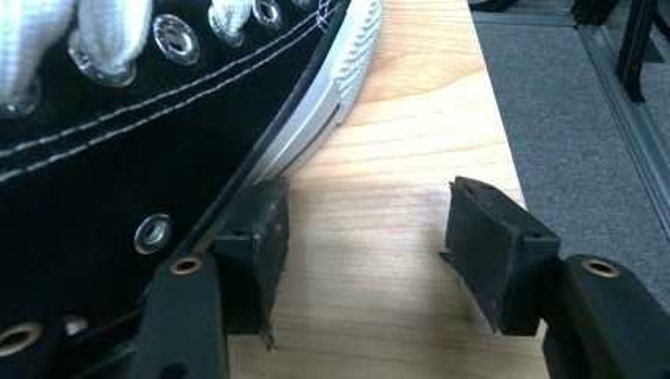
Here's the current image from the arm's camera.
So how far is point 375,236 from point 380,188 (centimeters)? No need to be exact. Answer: 2cm.
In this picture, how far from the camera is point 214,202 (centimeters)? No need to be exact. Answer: 8cm.
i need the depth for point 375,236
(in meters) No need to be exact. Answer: 0.11m.
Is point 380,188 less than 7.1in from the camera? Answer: Yes.
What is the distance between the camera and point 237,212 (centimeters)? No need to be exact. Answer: 7cm.
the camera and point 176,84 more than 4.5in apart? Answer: No.
